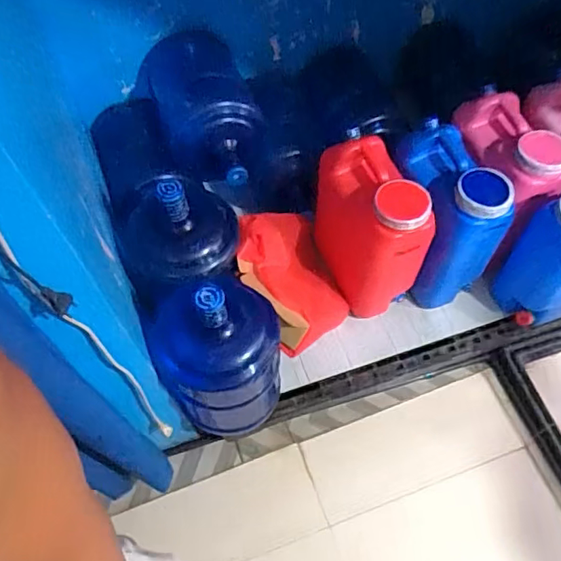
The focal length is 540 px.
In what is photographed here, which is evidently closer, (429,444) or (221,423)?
(221,423)

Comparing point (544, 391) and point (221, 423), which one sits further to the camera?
point (544, 391)

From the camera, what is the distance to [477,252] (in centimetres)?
122.2

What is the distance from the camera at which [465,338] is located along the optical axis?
4.575 feet

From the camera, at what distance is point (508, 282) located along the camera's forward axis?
52.65 inches

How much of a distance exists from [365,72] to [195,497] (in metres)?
1.309

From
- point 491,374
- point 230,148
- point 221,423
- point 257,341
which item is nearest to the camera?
point 257,341

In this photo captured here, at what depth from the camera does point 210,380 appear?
1013 mm

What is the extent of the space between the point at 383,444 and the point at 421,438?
0.104 m

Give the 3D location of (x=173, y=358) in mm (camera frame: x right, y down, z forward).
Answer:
(-210, 154, 1058)

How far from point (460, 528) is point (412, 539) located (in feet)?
0.425

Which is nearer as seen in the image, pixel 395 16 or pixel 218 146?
pixel 218 146

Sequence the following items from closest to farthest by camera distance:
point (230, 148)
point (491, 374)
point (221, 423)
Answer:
point (221, 423) < point (230, 148) < point (491, 374)

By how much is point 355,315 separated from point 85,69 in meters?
0.976

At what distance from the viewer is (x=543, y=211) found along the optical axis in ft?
4.004

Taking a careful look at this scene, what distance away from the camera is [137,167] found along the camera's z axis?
148.8 centimetres

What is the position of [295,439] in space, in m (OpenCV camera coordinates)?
(0.040, 0.433, 1.445)

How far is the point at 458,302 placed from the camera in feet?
4.610

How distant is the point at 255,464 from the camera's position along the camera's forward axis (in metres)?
1.413

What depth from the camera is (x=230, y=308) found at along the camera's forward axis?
109.1 cm

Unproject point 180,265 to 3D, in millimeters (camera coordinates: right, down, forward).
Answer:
(-210, -30, 1139)

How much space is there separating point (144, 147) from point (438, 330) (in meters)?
0.925

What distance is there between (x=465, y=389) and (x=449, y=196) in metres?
0.581
